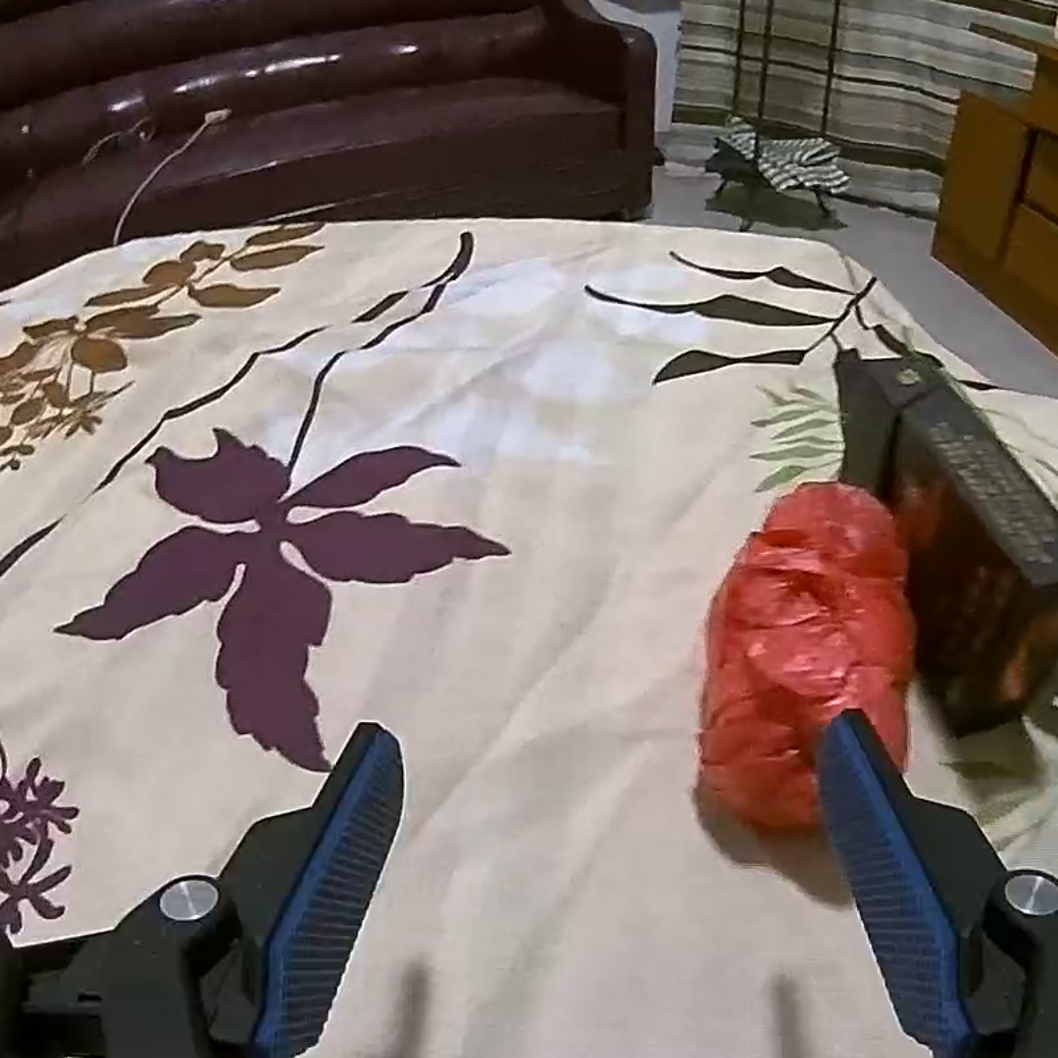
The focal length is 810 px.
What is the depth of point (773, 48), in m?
1.971
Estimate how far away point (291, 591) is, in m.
0.205
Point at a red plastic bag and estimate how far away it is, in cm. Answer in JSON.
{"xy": [812, 622], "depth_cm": 15.3}
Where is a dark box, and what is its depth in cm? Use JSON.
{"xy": [996, 585], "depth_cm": 15.7}
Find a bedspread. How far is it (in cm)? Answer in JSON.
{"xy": [49, 585], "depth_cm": 20.1}
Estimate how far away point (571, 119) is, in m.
1.778
